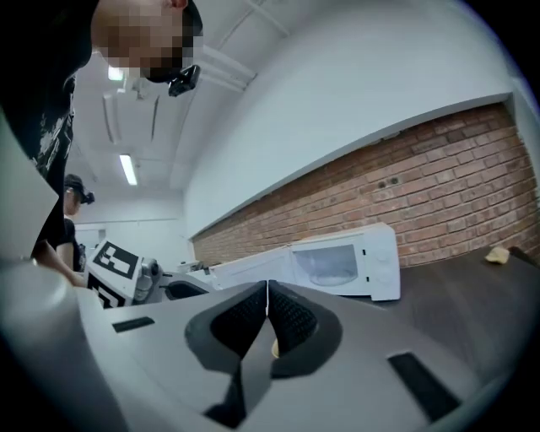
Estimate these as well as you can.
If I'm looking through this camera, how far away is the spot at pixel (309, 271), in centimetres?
63.4
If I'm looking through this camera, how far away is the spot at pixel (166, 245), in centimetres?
312.5
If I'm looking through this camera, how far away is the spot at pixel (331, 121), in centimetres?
55.3
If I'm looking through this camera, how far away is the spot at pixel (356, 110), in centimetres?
45.1
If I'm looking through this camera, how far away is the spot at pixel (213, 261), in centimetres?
228.9
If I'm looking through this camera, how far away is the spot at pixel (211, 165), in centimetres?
170.6
